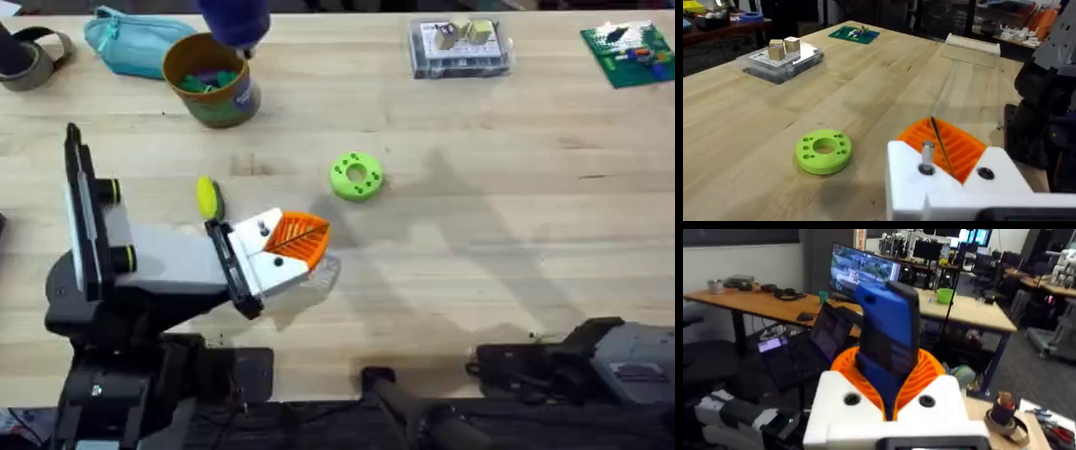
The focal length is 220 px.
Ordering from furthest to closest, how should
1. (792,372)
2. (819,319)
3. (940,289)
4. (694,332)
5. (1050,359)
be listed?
(1050,359), (940,289), (694,332), (819,319), (792,372)

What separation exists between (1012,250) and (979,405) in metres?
6.958

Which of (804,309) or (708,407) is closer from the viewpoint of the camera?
(708,407)

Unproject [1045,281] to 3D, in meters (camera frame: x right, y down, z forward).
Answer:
(3.400, -1.148, 4.683)

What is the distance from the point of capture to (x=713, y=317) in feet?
7.409

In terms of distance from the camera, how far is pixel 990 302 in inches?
107.52

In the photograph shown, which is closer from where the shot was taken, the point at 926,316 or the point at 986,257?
the point at 926,316

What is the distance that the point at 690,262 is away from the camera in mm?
1946

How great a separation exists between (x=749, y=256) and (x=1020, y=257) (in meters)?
6.756

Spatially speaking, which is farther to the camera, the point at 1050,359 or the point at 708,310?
the point at 1050,359

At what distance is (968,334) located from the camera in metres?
2.774

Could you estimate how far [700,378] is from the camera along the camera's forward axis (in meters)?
1.388

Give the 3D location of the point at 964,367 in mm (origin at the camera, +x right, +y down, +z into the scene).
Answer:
(441, 167, 1203)

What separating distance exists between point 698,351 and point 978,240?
690.1 centimetres

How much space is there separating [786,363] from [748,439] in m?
0.553

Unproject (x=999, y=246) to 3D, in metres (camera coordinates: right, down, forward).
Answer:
(3.361, -2.562, 6.427)

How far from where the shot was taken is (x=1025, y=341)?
3759 mm

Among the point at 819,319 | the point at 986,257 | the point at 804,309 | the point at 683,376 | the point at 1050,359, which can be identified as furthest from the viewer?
the point at 986,257

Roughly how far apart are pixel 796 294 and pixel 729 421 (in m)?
1.739

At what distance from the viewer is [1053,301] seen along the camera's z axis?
4.050 meters

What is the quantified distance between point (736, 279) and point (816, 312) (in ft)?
3.344

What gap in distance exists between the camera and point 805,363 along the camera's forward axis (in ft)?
3.359

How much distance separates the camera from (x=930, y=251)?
16.904 feet
